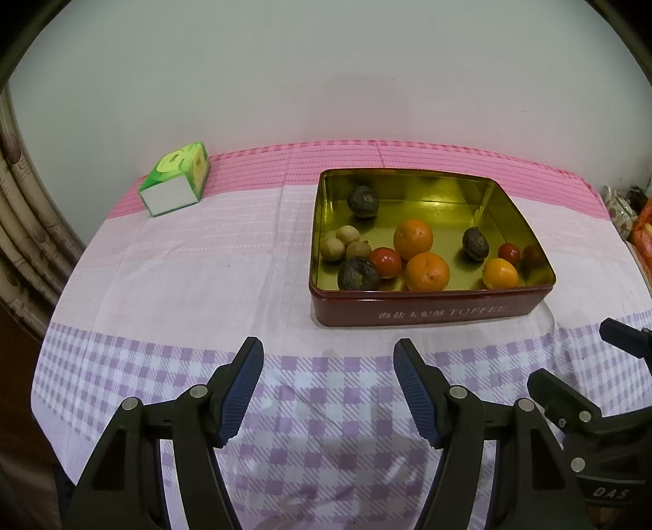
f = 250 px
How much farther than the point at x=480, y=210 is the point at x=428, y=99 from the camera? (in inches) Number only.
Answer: 2.3
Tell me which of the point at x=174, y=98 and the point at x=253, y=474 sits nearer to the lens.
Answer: point at x=253, y=474
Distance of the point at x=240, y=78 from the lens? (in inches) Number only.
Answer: 13.2
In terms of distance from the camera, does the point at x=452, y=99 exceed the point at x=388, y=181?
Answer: yes
